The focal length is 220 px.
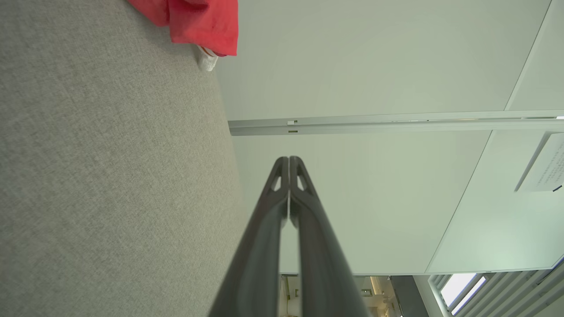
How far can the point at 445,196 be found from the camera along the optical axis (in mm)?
890

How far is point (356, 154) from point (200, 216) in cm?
67.9

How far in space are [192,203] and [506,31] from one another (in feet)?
3.000

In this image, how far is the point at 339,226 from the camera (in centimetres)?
103.7

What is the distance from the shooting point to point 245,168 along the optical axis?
905mm

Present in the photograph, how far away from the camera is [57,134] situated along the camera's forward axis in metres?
0.124

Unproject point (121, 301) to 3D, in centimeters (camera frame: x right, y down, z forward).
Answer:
(-13.0, 12.2, 16.7)

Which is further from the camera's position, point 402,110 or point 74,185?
point 402,110

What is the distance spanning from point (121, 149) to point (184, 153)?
0.291 feet

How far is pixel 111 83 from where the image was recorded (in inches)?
6.31

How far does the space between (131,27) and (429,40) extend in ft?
2.422

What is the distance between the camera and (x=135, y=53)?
0.183m

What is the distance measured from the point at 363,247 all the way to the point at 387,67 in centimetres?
88.5

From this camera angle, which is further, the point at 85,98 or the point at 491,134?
the point at 491,134

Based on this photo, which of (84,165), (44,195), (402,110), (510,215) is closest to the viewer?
(44,195)

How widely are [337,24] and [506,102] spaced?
0.625 m

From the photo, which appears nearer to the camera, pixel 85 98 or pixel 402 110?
pixel 85 98

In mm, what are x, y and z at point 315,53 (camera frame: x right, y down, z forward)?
(103, -301, 653)

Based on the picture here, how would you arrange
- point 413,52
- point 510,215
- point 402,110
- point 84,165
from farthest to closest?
point 510,215
point 402,110
point 413,52
point 84,165

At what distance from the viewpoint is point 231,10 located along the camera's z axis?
0.196 m

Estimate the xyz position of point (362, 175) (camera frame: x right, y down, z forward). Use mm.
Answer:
(332, 94, 881)

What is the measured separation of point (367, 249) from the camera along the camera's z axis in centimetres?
111.0

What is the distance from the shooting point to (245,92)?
0.731 m
